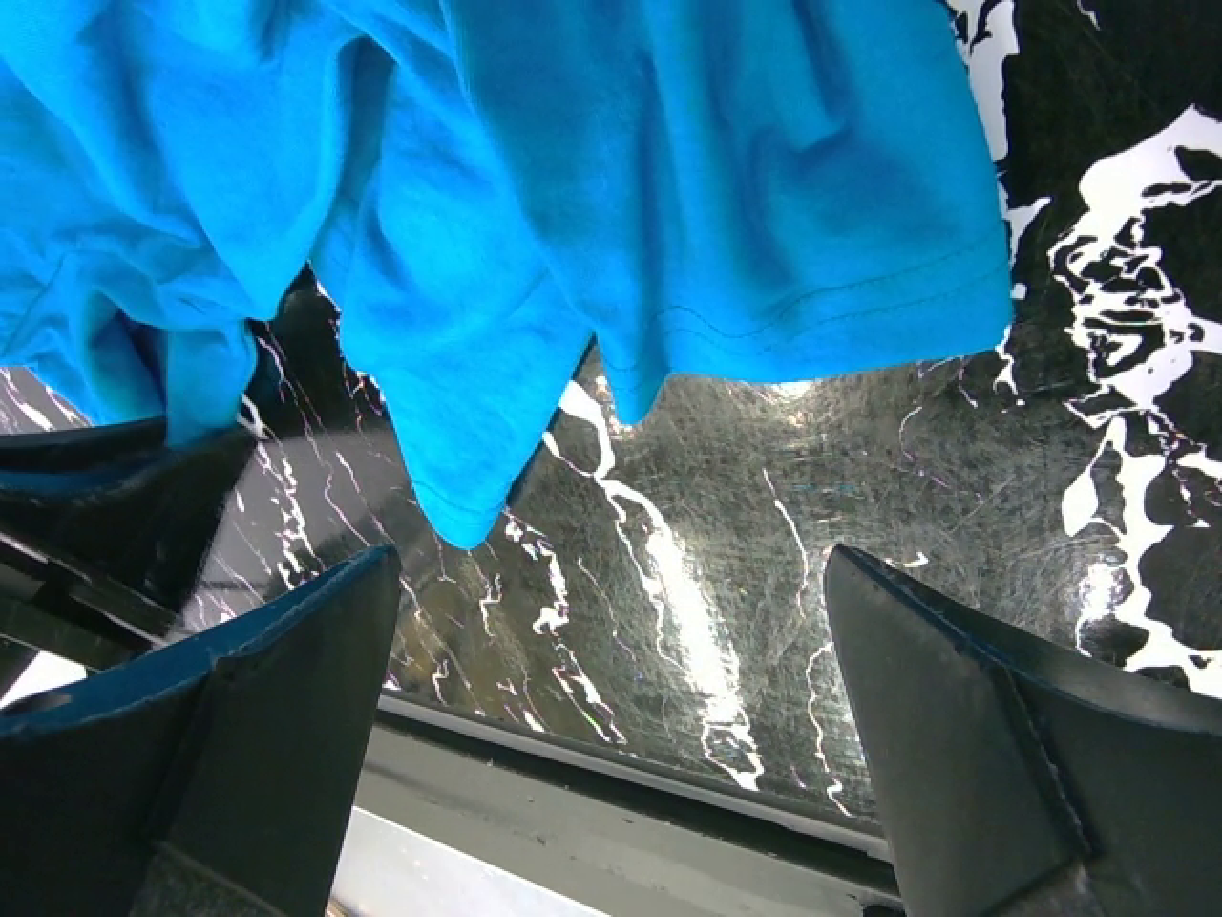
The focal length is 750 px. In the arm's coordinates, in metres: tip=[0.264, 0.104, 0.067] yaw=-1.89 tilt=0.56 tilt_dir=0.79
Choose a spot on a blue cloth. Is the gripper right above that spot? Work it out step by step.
Blue cloth: at (739, 190)
Spot straight below the gripper: (725, 422)
Offset right in the image ~ 0.006 m
Offset up in the image ~ 0.063 m
Image right, in the arm's axes = (cos(yaw), sin(yaw)) = (cos(-1.89), sin(-1.89)) = (-0.314, -0.949)
Image up, in the arm's axes = (-sin(yaw), cos(yaw)) = (0.949, -0.314)
Move = offset right * image right + offset up * image up = 0.006 * (-0.314, -0.949) + 0.063 * (0.949, -0.314) = (0.058, -0.025) m
New position = tip + move = (0.264, 0.104) + (0.058, -0.025) = (0.322, 0.079) m
Distance to move = sqrt(0.058**2 + (-0.025)**2) = 0.063 m
Lined up (within 0.02 m)? 0.063 >= 0.02, so no
